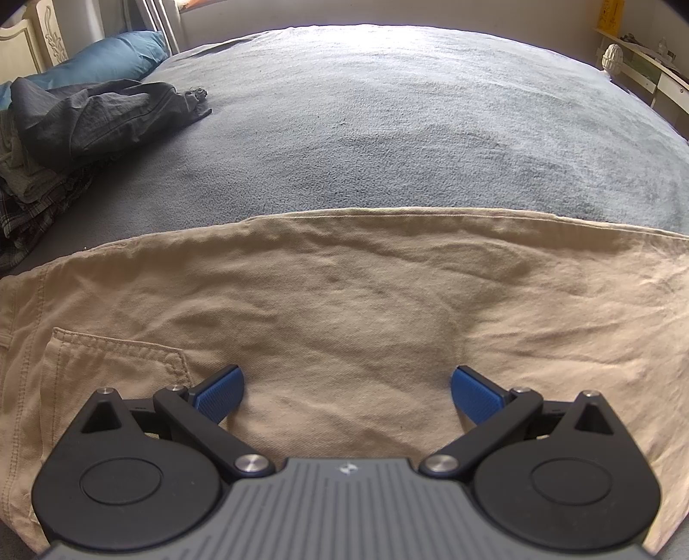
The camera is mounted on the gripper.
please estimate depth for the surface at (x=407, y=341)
Roughly 15.0cm
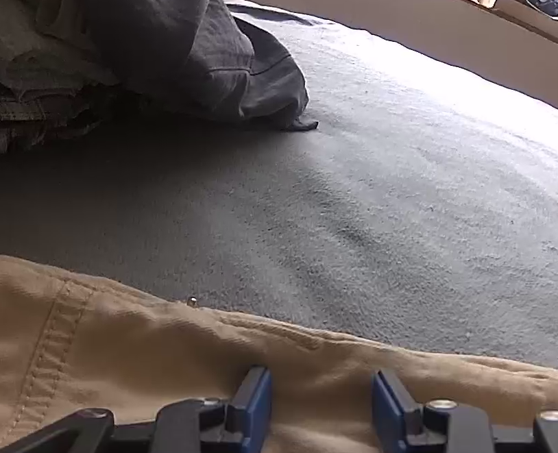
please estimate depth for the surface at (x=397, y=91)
Roughly 51.7cm
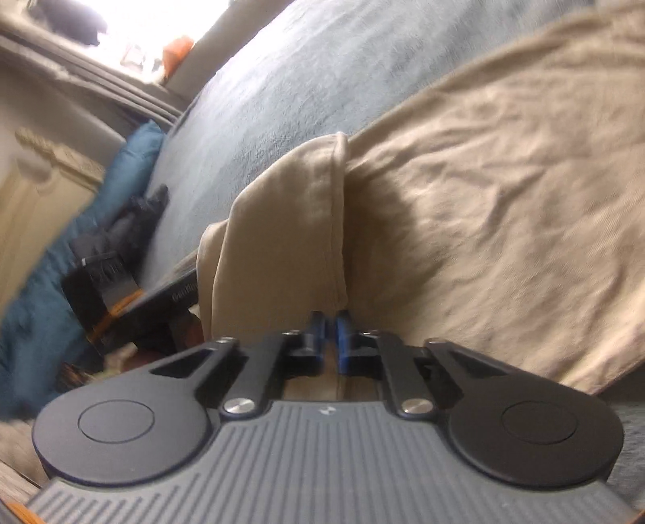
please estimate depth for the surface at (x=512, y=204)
Roughly 12.7cm
